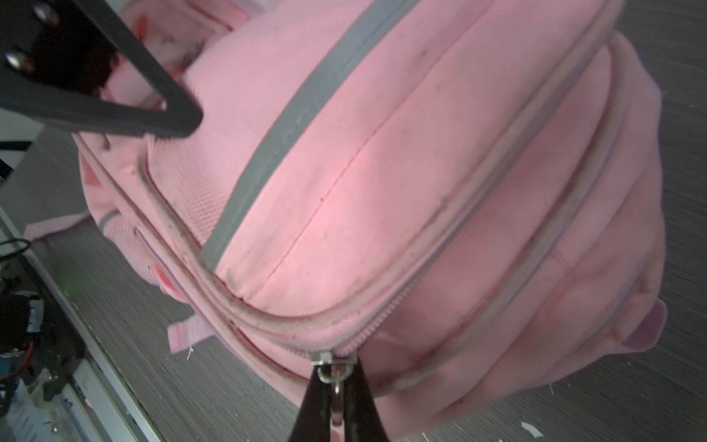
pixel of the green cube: Not in frame
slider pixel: (322,359)
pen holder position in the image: Can't see any pen holder
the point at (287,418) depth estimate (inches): 8.5
